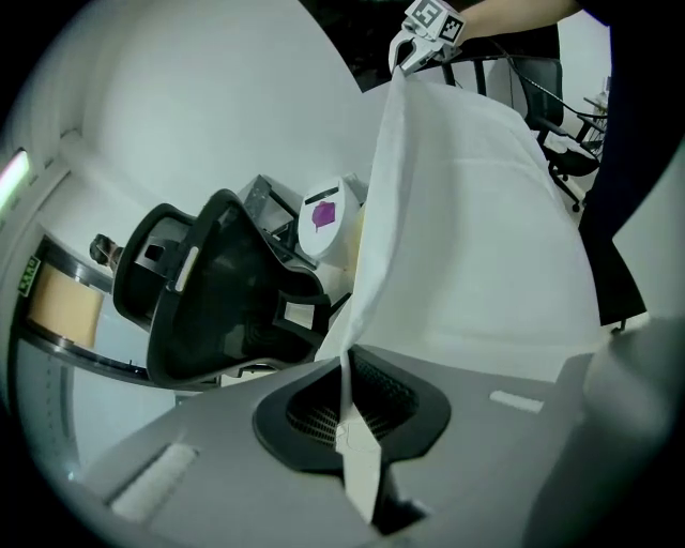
Give the range difference of the spot at (300, 174) relative to the spot at (280, 336).
57.7 centimetres.
Please compare the spot at (320, 273) and the spot at (330, 232) and say which is nearer to the camera.
The spot at (330, 232).
Check whether the distance from the camera to the spot at (294, 231) exceeds 71 centimetres. Answer yes or no.
Yes.
Find the distance between the spot at (300, 174) and the spot at (330, 232).
60.4 centimetres.
Is distance camera to the spot at (285, 208) smaller than 200 centimetres? Answer yes or no.
Yes.
Tell me how far into the scene the spot at (360, 173) sits, measured from the camera.
116.7 centimetres.
